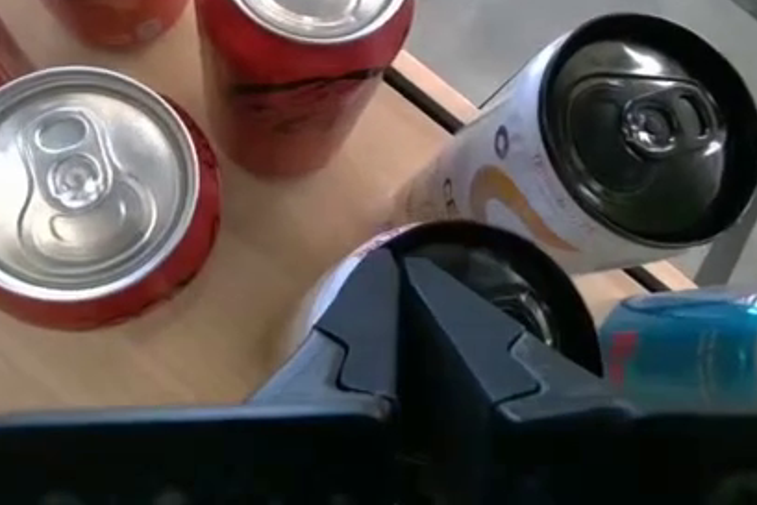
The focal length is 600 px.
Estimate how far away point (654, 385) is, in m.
0.180
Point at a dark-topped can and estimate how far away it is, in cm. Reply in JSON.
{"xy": [604, 160], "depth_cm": 12.7}
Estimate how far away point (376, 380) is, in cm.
6.2
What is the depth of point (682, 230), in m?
0.128
